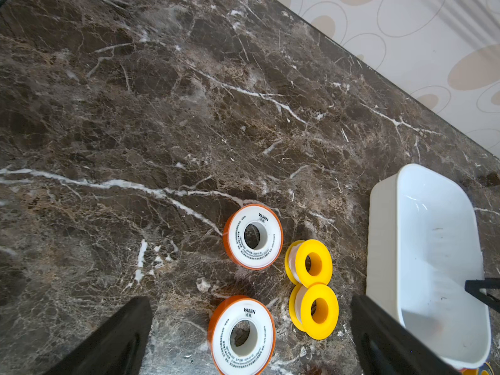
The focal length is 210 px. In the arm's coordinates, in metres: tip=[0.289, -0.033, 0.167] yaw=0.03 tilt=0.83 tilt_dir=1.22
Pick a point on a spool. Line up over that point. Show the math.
Spool: pixel (243, 360)
Going straight down, the gripper lands at: (195, 274)
Gap right in the picture ~ 0.051 m
Gap up in the picture ~ -0.079 m
Picture right, in the arm's axes = (cos(yaw), sin(yaw)) = (cos(0.03), sin(0.03)) = (1.000, 0.030)
Picture up, in the arm's axes = (-sin(yaw), cos(yaw)) = (-0.030, 1.000)
Move = gap right * picture right + gap up * picture up = 0.051 * (1.000, 0.030) + (-0.079) * (-0.030, 1.000) = (0.053, -0.077) m
New position = tip + move = (0.289, -0.033) + (0.053, -0.077) = (0.342, -0.110) m
Length of the move = sqrt(0.053**2 + (-0.077)**2) = 0.093 m
Lined up already (within 0.02 m)? 0.093 >= 0.02, so no
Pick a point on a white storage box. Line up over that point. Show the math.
White storage box: pixel (425, 254)
Going straight down, the gripper lands at: (195, 274)
Gap right in the picture ~ 0.403 m
Gap up in the picture ~ 0.017 m
Picture right, in the arm's axes = (cos(yaw), sin(yaw)) = (cos(0.03), sin(0.03)) = (1.000, 0.030)
Picture up, in the arm's axes = (-sin(yaw), cos(yaw)) = (-0.030, 1.000)
Move = gap right * picture right + gap up * picture up = 0.403 * (1.000, 0.030) + 0.017 * (-0.030, 1.000) = (0.402, 0.029) m
New position = tip + move = (0.289, -0.033) + (0.402, 0.029) = (0.691, -0.004) m
Length of the move = sqrt(0.402**2 + 0.029**2) = 0.403 m
Lined up already (within 0.02 m)? 0.403 >= 0.02, so no
